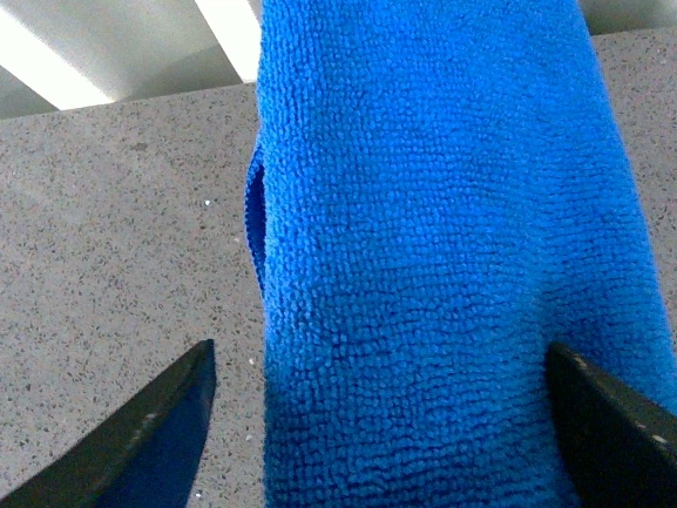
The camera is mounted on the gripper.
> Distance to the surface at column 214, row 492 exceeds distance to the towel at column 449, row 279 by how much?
roughly 14.6cm
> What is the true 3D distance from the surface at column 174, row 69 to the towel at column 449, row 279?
roughly 34.7cm
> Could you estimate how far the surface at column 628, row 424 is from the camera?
roughly 7.6cm
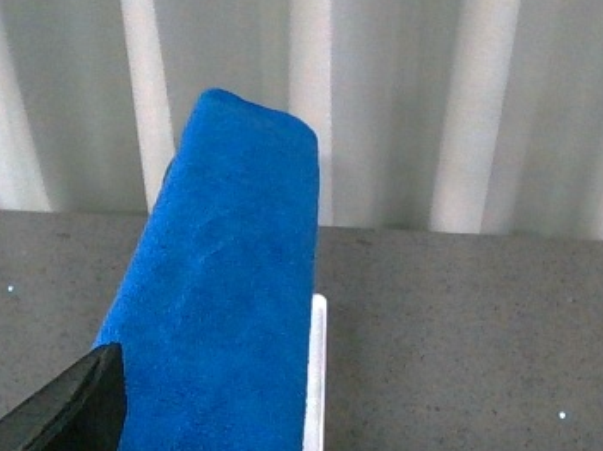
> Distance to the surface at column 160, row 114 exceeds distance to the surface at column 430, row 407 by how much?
roughly 14.6cm
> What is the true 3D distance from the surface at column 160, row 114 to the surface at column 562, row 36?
roughly 36.2cm
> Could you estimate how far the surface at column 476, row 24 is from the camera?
roughly 56.8cm
